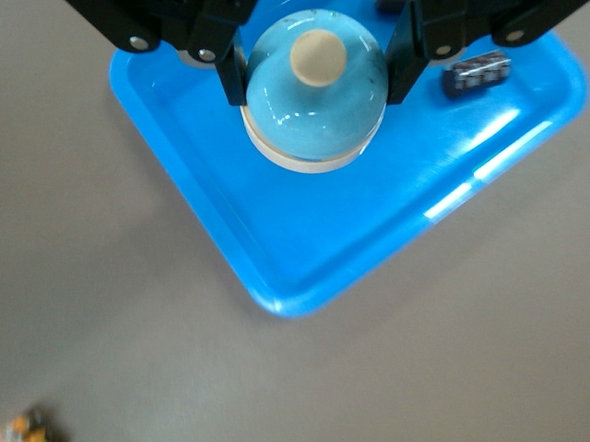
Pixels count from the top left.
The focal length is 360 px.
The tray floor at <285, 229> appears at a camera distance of 29.6 cm.
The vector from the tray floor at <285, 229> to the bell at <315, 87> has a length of 18.2 cm.
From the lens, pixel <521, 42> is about 10.5 cm away.
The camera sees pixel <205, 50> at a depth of 11.0 cm.
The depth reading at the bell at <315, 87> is 12.3 cm.
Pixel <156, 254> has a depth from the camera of 29.3 cm.
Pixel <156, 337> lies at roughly 28.3 cm from the camera.
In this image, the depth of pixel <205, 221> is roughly 26.6 cm.
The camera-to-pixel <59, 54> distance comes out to 31.9 cm.
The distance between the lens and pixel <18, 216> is 29.5 cm.
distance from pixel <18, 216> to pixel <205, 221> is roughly 16.7 cm
